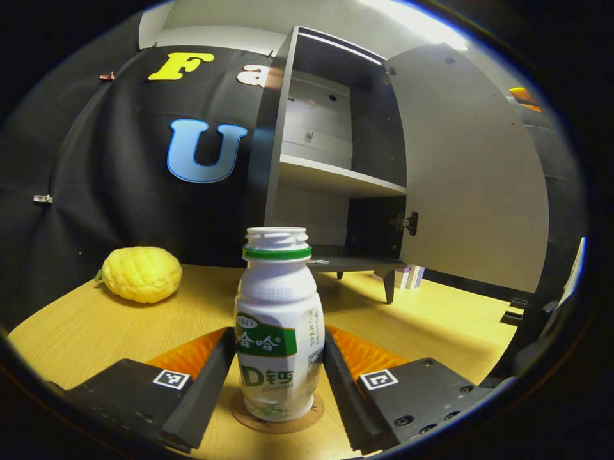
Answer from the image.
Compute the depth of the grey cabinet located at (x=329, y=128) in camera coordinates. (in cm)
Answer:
Somewhere near 68.7 cm.
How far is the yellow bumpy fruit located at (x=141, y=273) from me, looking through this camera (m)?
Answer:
The depth is 0.264 m.
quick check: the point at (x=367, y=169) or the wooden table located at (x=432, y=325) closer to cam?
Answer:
That's the wooden table located at (x=432, y=325).
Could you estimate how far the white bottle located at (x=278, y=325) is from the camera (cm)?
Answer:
I'd say 9.2 cm.
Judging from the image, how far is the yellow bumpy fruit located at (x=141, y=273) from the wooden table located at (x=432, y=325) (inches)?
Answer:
That's roughly 23.7 in.
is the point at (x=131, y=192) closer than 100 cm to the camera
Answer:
Yes.
